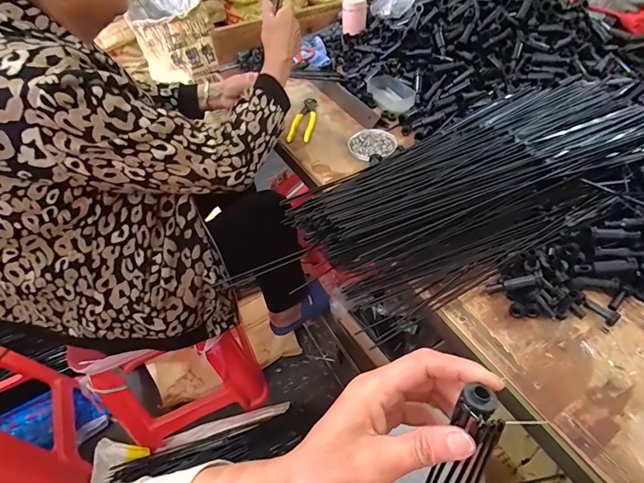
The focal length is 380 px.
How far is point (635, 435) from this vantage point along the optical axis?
372mm

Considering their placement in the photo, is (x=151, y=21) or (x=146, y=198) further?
(x=151, y=21)

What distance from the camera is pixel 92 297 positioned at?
25.17 inches

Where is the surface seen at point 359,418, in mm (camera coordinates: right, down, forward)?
(23, 109, 234)

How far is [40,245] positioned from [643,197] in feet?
2.814

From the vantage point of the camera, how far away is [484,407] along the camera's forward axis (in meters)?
0.215

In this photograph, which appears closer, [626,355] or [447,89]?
[626,355]

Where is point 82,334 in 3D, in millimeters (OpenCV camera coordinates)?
(-428, 165, 677)

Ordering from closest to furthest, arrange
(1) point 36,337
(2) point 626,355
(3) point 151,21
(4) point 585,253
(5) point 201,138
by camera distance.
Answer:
(2) point 626,355
(4) point 585,253
(5) point 201,138
(1) point 36,337
(3) point 151,21

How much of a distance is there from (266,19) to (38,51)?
1.284ft

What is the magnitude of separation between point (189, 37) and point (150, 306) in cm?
143.3

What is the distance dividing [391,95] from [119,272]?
650mm

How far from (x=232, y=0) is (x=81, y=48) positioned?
5.216 ft

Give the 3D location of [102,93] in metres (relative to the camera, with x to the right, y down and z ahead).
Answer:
(-0.277, -0.187, 0.477)

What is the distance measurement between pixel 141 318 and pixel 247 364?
488 millimetres

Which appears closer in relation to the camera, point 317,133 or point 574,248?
point 574,248

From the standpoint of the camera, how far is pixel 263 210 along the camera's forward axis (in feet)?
2.551

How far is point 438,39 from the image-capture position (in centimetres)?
80.5

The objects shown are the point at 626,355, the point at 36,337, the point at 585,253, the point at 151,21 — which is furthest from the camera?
the point at 151,21

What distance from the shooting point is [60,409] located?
3.463 feet

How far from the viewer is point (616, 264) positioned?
46.5 centimetres

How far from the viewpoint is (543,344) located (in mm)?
442

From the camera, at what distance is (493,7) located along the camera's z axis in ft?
2.595
